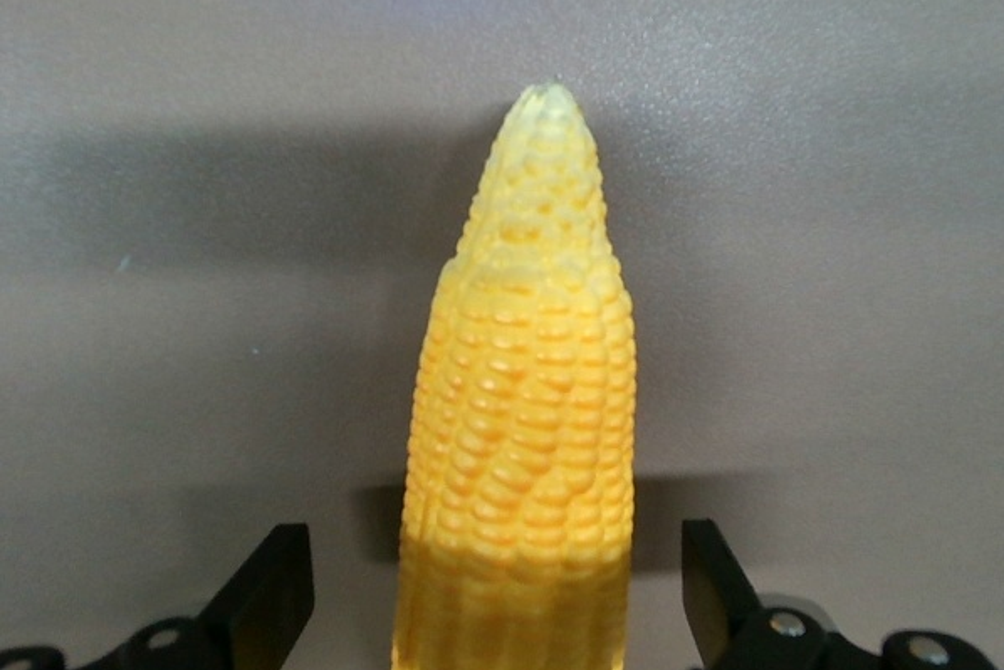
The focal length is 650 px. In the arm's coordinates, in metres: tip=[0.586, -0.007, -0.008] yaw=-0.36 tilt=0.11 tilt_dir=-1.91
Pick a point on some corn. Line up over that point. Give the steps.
Corn: at (521, 484)
Where the gripper would land: (498, 531)
Gap right in the picture: about 0.007 m
Gap up in the picture: about 0.038 m
Picture right, in the arm's axes = (cos(yaw), sin(yaw)) = (cos(-0.36), sin(-0.36)) = (0.936, -0.352)
Picture up, in the arm's axes = (-sin(yaw), cos(yaw)) = (0.352, 0.936)
Move = gap right * picture right + gap up * picture up = 0.007 * (0.936, -0.352) + 0.038 * (0.352, 0.936) = (0.020, 0.033) m
Target = tip + move = (0.586, -0.007) + (0.020, 0.033) = (0.606, 0.026) m
Length of the move = sqrt(0.020^2 + 0.033^2) = 0.039 m
Lined up before the move (within 0.02 m)? 0.039 >= 0.02, so no
